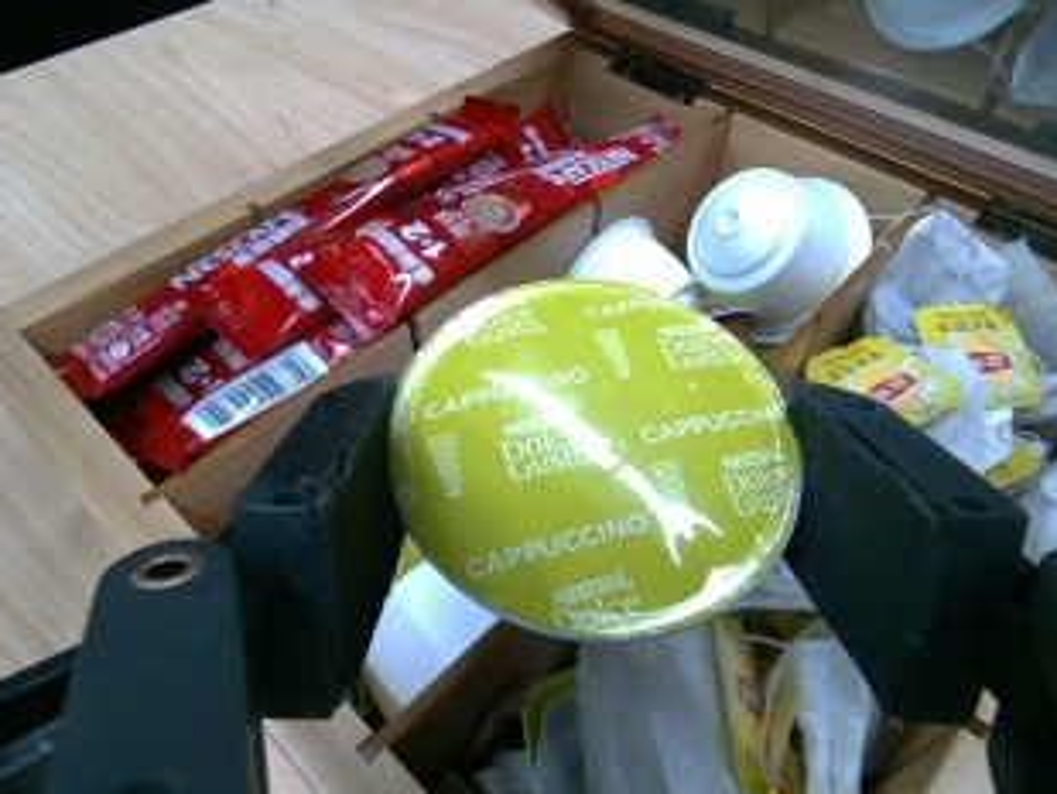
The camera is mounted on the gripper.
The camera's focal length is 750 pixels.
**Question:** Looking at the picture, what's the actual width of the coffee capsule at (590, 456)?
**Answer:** That'd be about 4.7 centimetres.

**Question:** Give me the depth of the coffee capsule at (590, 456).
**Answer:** Approximately 8.3 centimetres.

